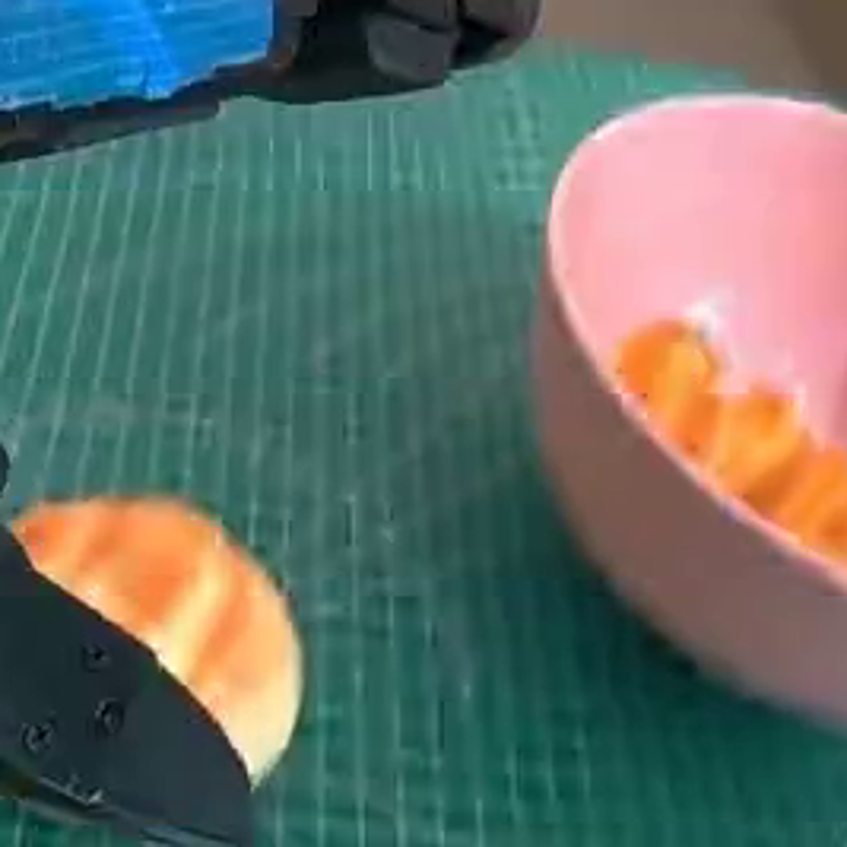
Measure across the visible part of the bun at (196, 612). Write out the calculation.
Actual size ≈ 6.8 cm
Edge pixels: (79, 499), (296, 709)
Apparent size = √((296 − 79)² + (709 − 499)²) = 302 px
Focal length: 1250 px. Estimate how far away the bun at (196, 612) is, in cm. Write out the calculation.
Depth = focal length × actual size ÷ apparent size = 1250 × 6.8 ÷ 302 = 28.1 cm
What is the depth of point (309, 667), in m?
0.313
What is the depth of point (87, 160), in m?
0.438
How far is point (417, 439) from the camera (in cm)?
37.7
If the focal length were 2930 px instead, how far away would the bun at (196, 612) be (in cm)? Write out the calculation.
Depth = focal length × actual size ÷ apparent size = 2930 × 6.8 ÷ 302 = 66.0 cm
